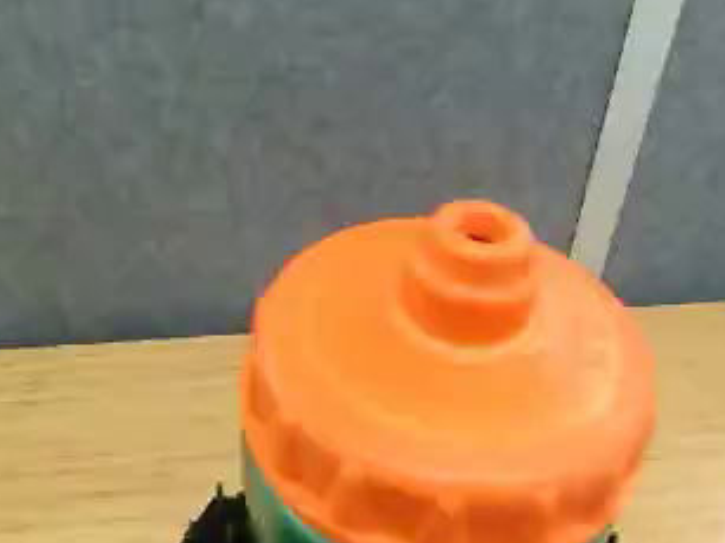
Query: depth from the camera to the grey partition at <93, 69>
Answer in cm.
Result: 44.2 cm
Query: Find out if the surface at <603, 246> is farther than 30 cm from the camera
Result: yes
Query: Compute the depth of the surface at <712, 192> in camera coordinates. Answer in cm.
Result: 54.8 cm
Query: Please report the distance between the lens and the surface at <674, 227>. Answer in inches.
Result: 22.2 in
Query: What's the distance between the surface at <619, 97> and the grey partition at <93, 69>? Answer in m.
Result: 0.407 m
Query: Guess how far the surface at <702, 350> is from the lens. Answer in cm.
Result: 50.7 cm
